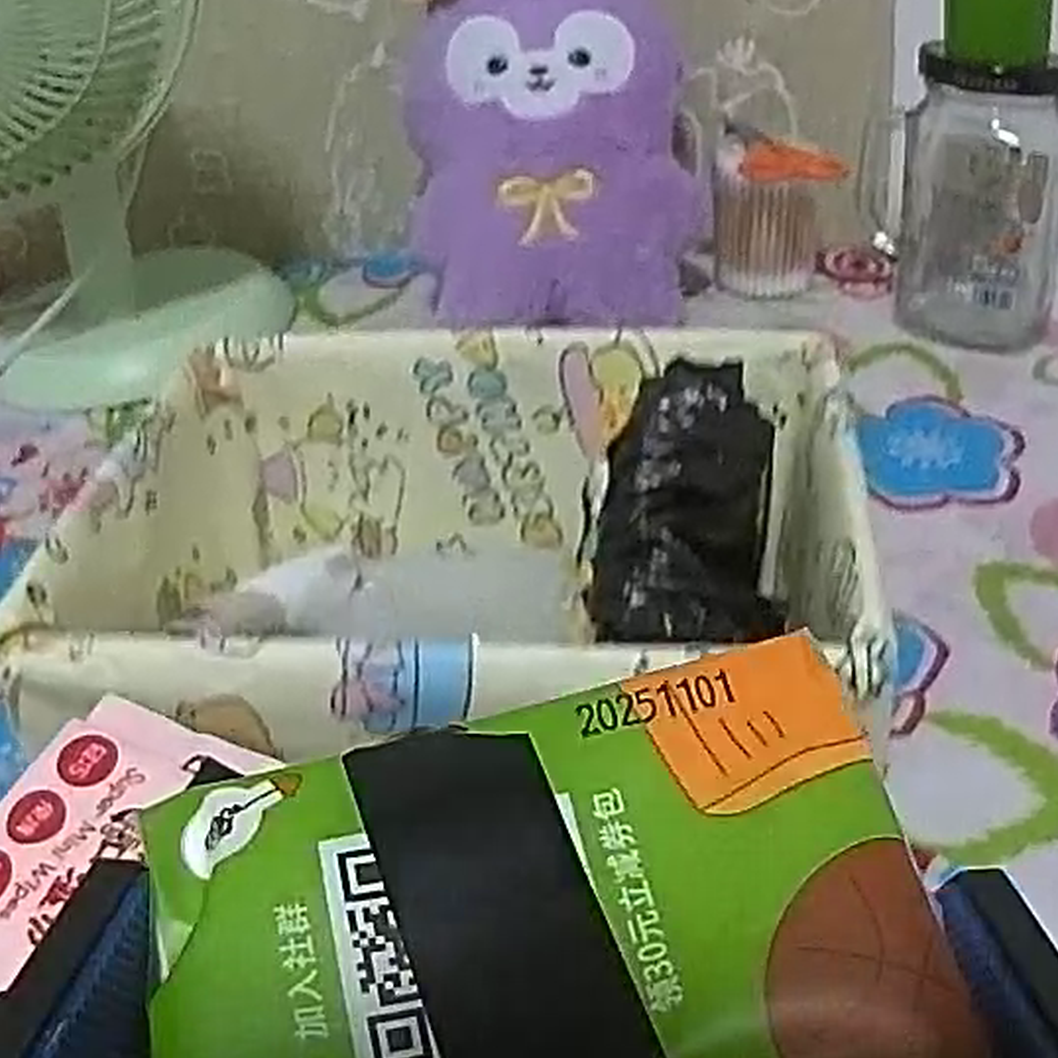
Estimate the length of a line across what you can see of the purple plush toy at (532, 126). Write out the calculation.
Actual span ≈ 12.9 cm
Endpoints: (409, 134), (672, 119)
Span in pixels = √((672 − 409)² + (134 − 119)²) = 263 px
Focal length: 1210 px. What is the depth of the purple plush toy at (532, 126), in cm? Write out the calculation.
Depth = focal length × actual span ÷ span in pixels = 1210 × 12.9 ÷ 263 = 59.3 cm
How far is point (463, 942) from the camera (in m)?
0.102
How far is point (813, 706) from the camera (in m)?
0.115
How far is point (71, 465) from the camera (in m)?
0.518
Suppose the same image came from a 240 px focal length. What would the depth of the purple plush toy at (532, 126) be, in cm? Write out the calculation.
Depth = focal length × actual span ÷ span in pixels = 240 × 12.9 ÷ 263 = 11.8 cm
